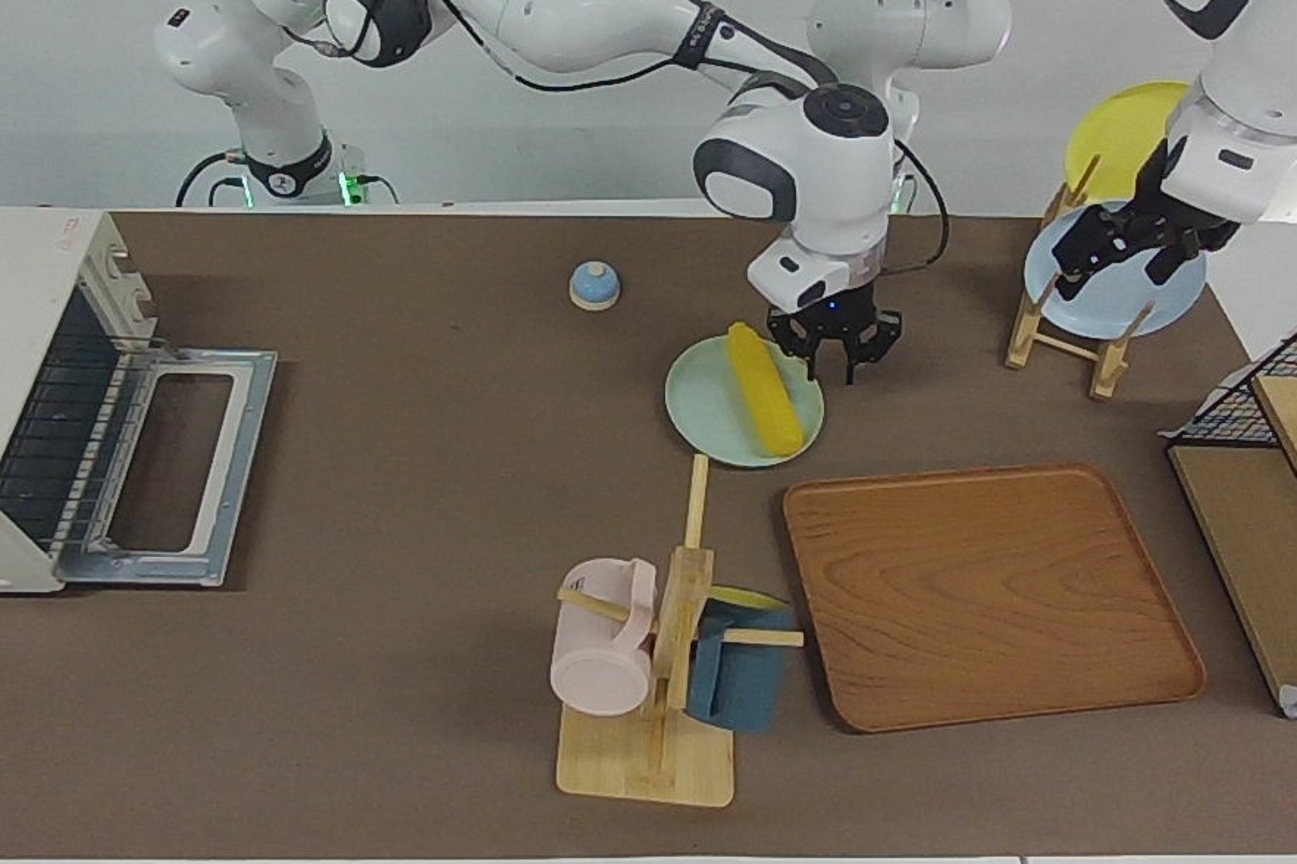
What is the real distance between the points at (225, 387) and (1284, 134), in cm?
100.2
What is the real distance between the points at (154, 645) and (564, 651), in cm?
45.0
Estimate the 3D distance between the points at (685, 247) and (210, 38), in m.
0.633
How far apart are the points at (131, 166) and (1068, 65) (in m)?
1.946
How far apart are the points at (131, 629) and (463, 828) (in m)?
0.386
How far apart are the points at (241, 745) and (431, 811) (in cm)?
18.8
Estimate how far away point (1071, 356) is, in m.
1.110
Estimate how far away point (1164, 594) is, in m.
0.932
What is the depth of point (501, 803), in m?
0.808
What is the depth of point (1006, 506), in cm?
98.7
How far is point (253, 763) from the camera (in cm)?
82.4
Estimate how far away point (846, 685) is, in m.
0.868
